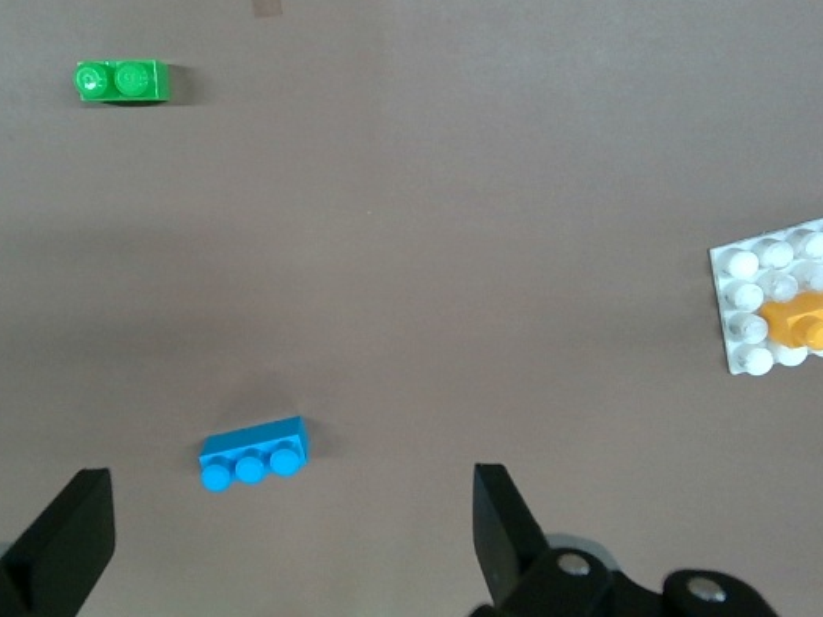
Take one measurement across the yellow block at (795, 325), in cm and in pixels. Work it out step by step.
Physical size ≈ 4.6 cm
Endpoints: (795, 297), (795, 347)
Apparent size = 347 - 297 = 50 px
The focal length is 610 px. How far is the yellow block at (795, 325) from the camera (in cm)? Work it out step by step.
Distance = focal length · physical size / apparent size = 610 · 4.6 / 50 = 56.1 cm
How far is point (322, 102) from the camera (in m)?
0.52
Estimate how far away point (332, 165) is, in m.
0.54
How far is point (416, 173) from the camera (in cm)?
53.7
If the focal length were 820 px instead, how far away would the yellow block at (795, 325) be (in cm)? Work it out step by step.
Distance = focal length · physical size / apparent size = 820 · 4.6 / 50 = 75.4 cm
